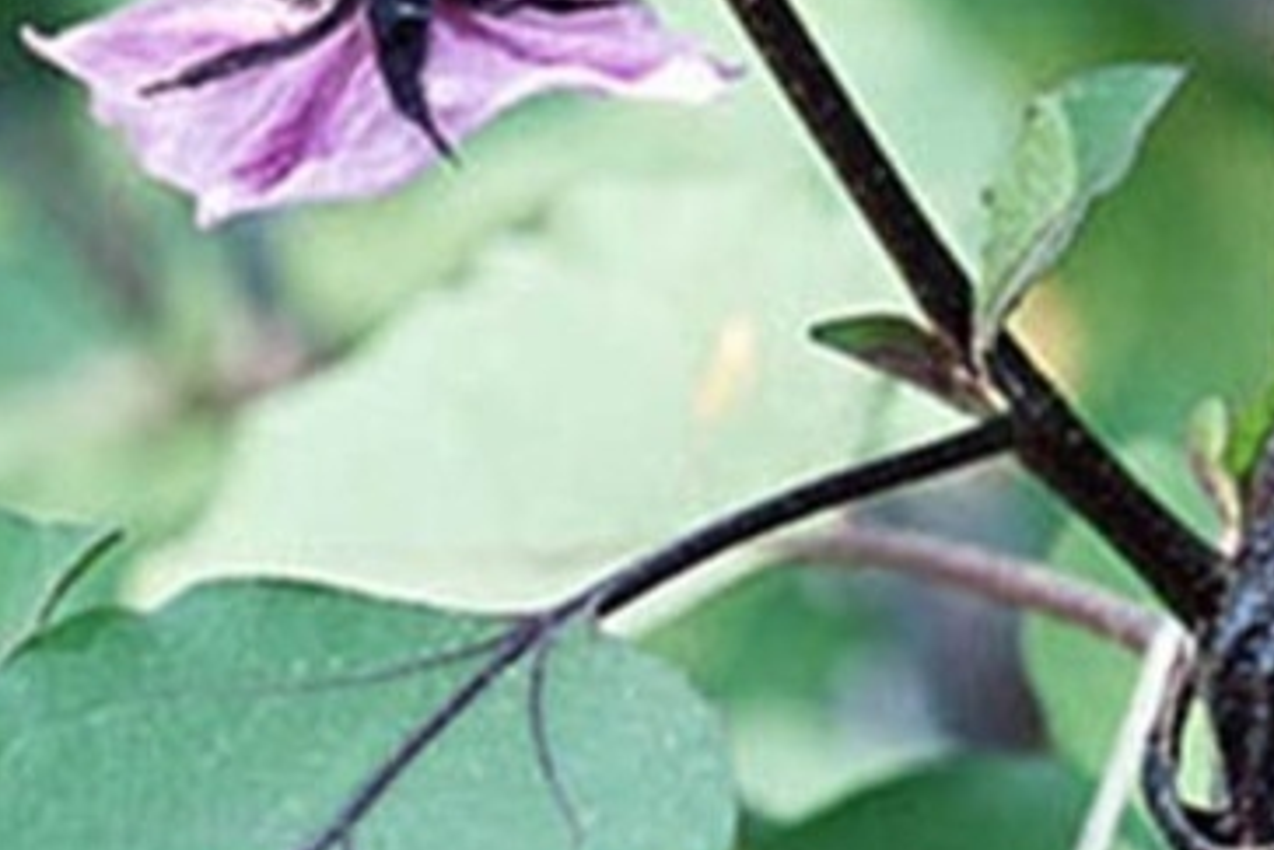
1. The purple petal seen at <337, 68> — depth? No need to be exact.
around 59 centimetres
